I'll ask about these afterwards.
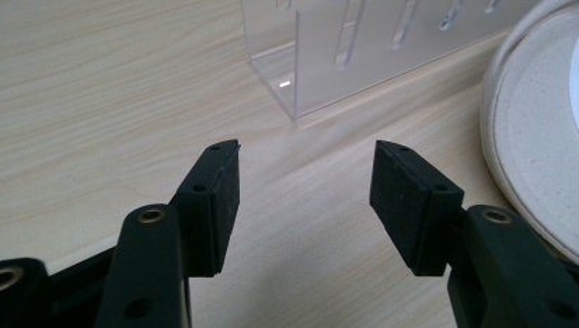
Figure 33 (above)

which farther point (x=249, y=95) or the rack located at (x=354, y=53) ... point (x=249, y=95)
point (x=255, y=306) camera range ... 12.7 cm
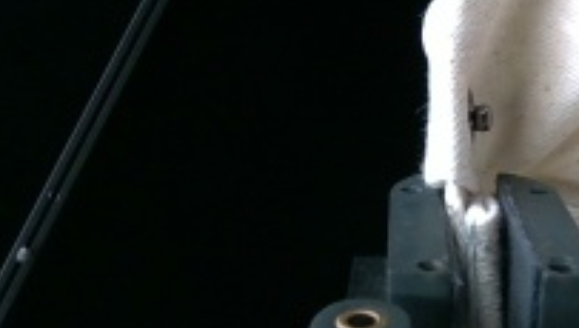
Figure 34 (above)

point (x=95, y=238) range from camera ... 107.9 cm
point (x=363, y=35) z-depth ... 116.7 cm
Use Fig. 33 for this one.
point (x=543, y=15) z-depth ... 16.4 cm
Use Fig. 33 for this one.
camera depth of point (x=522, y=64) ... 15.5 cm
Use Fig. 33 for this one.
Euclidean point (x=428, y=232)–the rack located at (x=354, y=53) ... 11.4 cm
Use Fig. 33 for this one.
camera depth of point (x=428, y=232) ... 7.9 cm
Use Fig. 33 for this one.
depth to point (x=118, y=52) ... 21.9 cm
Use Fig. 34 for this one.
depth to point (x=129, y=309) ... 109.8 cm
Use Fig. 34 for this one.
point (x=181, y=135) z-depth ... 110.2 cm
